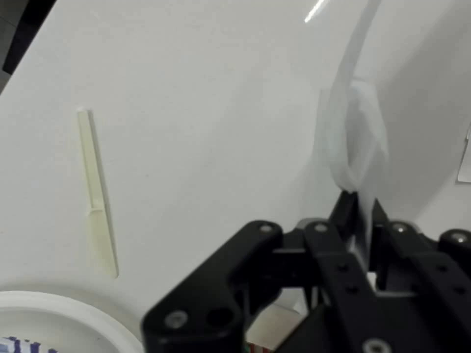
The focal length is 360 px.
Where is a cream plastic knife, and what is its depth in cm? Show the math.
Location: (95, 196)
Endpoints: (79, 110), (106, 270)
Apparent span = √((106 − 79)² + (270 − 110)²) = 162 px
True span ≈ 14.0 cm
Depth = focal length × true span ÷ apparent span = 360 × 14.0 ÷ 162 = 31.1 cm
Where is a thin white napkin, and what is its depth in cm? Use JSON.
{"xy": [355, 127], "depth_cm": 16.2}
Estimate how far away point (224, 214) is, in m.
0.324
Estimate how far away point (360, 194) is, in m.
0.163
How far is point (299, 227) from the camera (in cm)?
13.2
